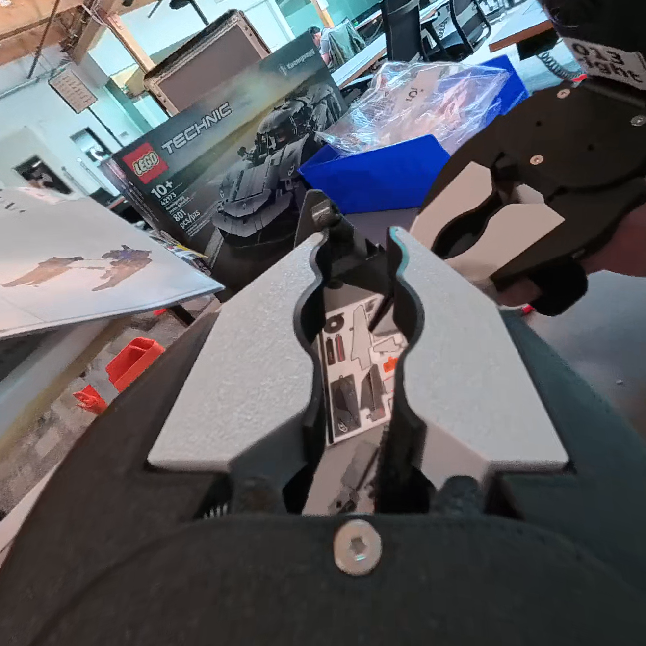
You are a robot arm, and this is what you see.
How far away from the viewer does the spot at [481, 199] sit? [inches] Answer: 7.2 inches.
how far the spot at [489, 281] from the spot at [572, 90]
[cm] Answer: 10.7 centimeters.
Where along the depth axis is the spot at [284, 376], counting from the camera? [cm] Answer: 8.0 centimeters.
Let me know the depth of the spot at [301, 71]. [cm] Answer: 60.7 centimeters.
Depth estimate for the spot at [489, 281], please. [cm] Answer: 16.6 centimeters.
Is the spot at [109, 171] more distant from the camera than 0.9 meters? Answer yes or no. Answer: No.
